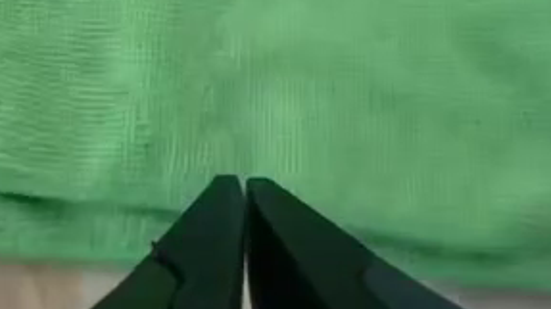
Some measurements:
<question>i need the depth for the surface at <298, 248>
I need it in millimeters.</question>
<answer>79</answer>
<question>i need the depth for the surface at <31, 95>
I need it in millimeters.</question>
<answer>157</answer>
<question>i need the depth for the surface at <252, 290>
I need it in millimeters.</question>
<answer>96</answer>
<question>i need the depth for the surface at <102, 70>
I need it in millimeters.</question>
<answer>163</answer>
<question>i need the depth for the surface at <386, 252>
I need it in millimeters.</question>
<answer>168</answer>
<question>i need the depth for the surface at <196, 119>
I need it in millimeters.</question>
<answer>165</answer>
